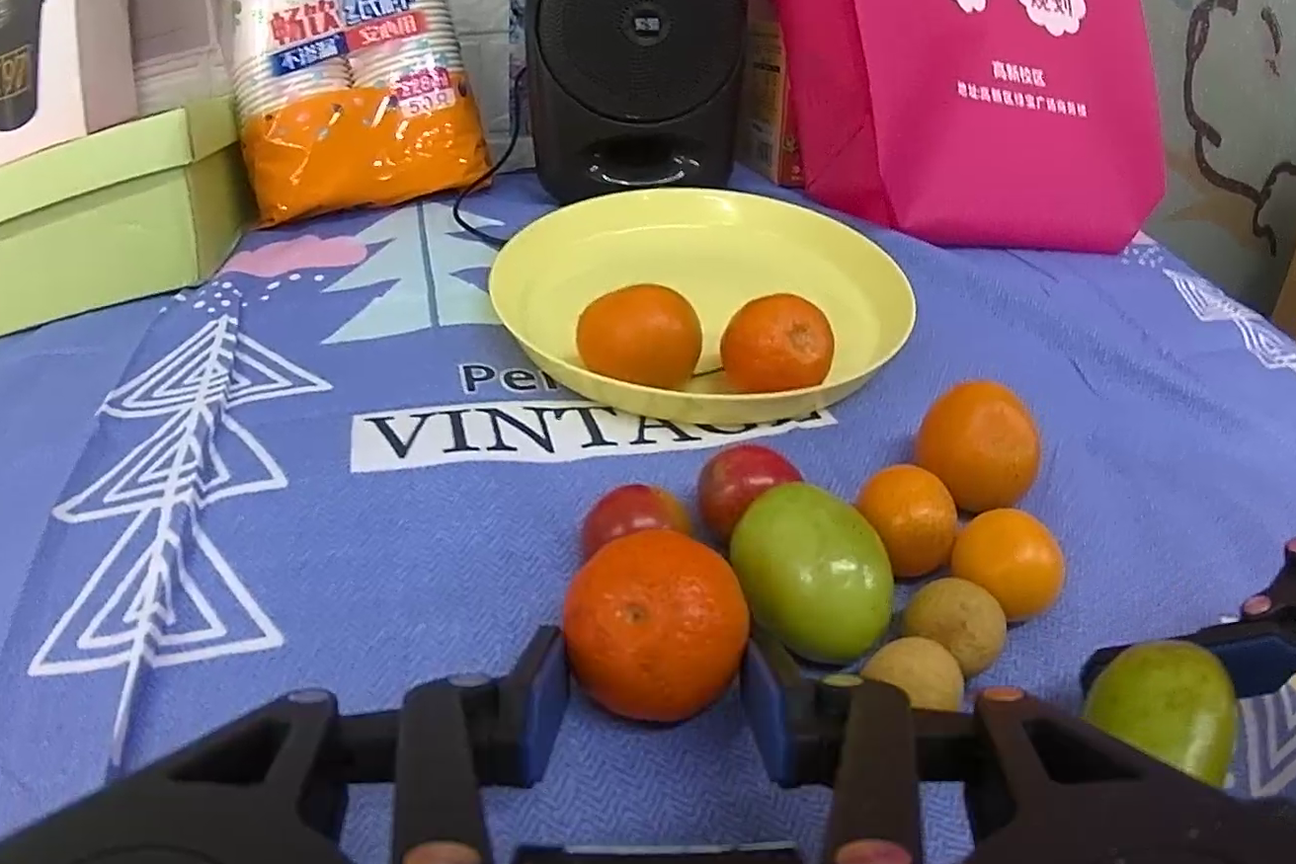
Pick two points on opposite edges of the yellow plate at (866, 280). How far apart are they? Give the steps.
True size ≈ 17.9 cm
Edge pixels: (489, 297), (915, 319)
Apparent size = √((915 - 489)² + (319 - 297)²) = 427 px
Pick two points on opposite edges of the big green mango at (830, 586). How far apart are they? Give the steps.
True size ≈ 4.7 cm
Edge pixels: (742, 515), (887, 632)
Apparent size = √((887 - 742)² + (632 - 515)²) = 186 px
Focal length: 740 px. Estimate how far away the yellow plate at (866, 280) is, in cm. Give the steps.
Distance = focal length × true size / apparent size = 740 × 17.9 / 427 = 31.0 cm
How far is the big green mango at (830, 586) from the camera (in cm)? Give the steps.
Distance = focal length × true size / apparent size = 740 × 4.7 / 186 = 18.7 cm
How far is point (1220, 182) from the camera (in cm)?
73.2
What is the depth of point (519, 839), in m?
0.136
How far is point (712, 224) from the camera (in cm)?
38.1
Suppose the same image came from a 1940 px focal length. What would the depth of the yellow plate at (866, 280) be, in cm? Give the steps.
Distance = focal length × true size / apparent size = 1940 × 17.9 / 427 = 81.3 cm
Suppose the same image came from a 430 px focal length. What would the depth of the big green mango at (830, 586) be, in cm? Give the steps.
Distance = focal length × true size / apparent size = 430 × 4.7 / 186 = 10.9 cm
